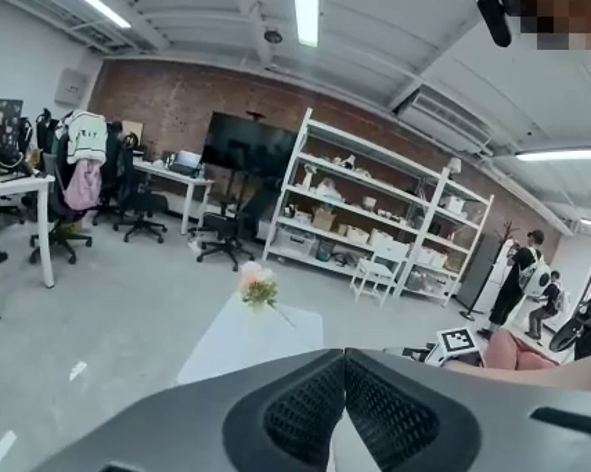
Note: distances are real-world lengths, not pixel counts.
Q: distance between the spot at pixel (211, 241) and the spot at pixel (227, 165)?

107 centimeters

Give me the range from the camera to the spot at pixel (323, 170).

313 centimeters

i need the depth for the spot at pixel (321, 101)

298 centimeters

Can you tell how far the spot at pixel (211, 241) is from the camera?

264 centimeters

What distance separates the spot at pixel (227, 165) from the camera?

287 centimeters

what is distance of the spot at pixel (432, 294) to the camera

278 centimeters

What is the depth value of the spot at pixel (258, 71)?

288 centimeters

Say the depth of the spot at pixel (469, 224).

253 centimeters

